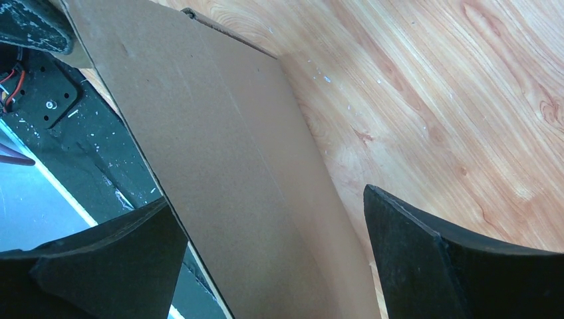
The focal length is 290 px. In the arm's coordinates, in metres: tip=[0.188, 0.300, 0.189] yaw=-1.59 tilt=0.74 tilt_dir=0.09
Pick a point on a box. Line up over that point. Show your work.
Box: pixel (196, 84)
Spot straight below the gripper: (267, 192)
Offset right in the picture ≈ -0.025 m
Offset up in the picture ≈ 0.053 m
Picture right, in the arm's axes = (cos(yaw), sin(yaw)) = (cos(-1.59), sin(-1.59)) = (-0.019, -1.000)
Picture up, in the arm's axes = (-sin(yaw), cos(yaw)) = (1.000, -0.019)
Move = offset right × picture right + offset up × picture up = -0.025 × (-0.019, -1.000) + 0.053 × (1.000, -0.019) = (0.053, 0.024) m
Target = tip + move = (0.188, 0.300) + (0.053, 0.024) = (0.241, 0.324) m
Length of the move = √(0.053² + 0.024²) = 0.058 m
Lined up before the move (within 0.02 m)? 0.058 ≥ 0.02, so no
